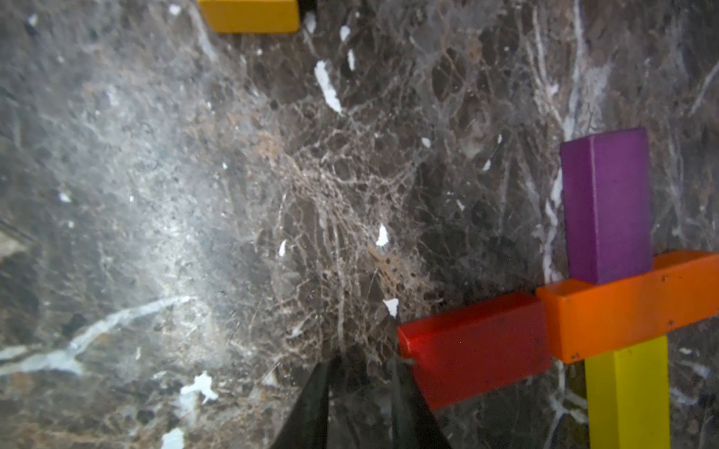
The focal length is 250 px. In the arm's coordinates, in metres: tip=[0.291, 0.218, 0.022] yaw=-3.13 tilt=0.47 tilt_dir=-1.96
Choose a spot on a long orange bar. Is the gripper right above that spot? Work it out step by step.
Long orange bar: at (630, 307)
Going straight down, the gripper lands at: (352, 357)
Offset right in the image ≈ 0.121 m
Offset up in the image ≈ 0.020 m
Image right, in the arm's axes = (cos(yaw), sin(yaw)) = (cos(-3.13), sin(-3.13)) = (-1.000, -0.012)
Image up, in the arm's axes = (-sin(yaw), cos(yaw)) = (0.012, -1.000)
Move = offset right · image right + offset up · image up = 0.121 · (-1.000, -0.012) + 0.020 · (0.012, -1.000) = (-0.121, -0.021) m
New position = tip + move = (0.291, 0.218) + (-0.121, -0.021) = (0.170, 0.197) m
Distance to move = √((-0.121)² + (-0.021)²) = 0.123 m
Lined up (within 0.02 m)? 0.123 ≥ 0.02, so no
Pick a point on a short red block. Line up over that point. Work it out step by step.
Short red block: at (472, 350)
Going straight down, the gripper lands at: (352, 357)
Offset right in the image ≈ 0.045 m
Offset up in the image ≈ 0.006 m
Image right, in the arm's axes = (cos(yaw), sin(yaw)) = (cos(-3.13), sin(-3.13)) = (-1.000, -0.012)
Image up, in the arm's axes = (-sin(yaw), cos(yaw)) = (0.012, -1.000)
Move = offset right · image right + offset up · image up = 0.045 · (-1.000, -0.012) + 0.006 · (0.012, -1.000) = (-0.045, -0.007) m
New position = tip + move = (0.291, 0.218) + (-0.045, -0.007) = (0.246, 0.211) m
Distance to move = √((-0.045)² + (-0.007)²) = 0.046 m
Lined up before moving (within 0.02 m)? 0.046 ≥ 0.02, so no
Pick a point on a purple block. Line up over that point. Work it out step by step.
Purple block: at (607, 206)
Going straight down, the gripper lands at: (352, 357)
Offset right in the image ≈ 0.105 m
Offset up in the image ≈ 0.061 m
Image right, in the arm's axes = (cos(yaw), sin(yaw)) = (cos(-3.13), sin(-3.13)) = (-1.000, -0.012)
Image up, in the arm's axes = (-sin(yaw), cos(yaw)) = (0.012, -1.000)
Move = offset right · image right + offset up · image up = 0.105 · (-1.000, -0.012) + 0.061 · (0.012, -1.000) = (-0.104, -0.062) m
New position = tip + move = (0.291, 0.218) + (-0.104, -0.062) = (0.187, 0.156) m
Distance to move = √((-0.104)² + (-0.062)²) = 0.121 m
Lined up before moving (within 0.02 m)? 0.121 ≥ 0.02, so no
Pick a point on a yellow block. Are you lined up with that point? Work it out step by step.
Yellow block: at (626, 391)
Going straight down, the gripper lands at: (352, 357)
Offset right in the image ≈ 0.125 m
Offset up in the image ≈ -0.017 m
Image right, in the arm's axes = (cos(yaw), sin(yaw)) = (cos(-3.13), sin(-3.13)) = (-1.000, -0.012)
Image up, in the arm's axes = (-sin(yaw), cos(yaw)) = (0.012, -1.000)
Move = offset right · image right + offset up · image up = 0.125 · (-1.000, -0.012) + (-0.017) · (0.012, -1.000) = (-0.125, 0.016) m
New position = tip + move = (0.291, 0.218) + (-0.125, 0.016) = (0.166, 0.234) m
Distance to move = √((-0.125)² + 0.016²) = 0.126 m
Lined up (within 0.02 m)? 0.126 ≥ 0.02, so no
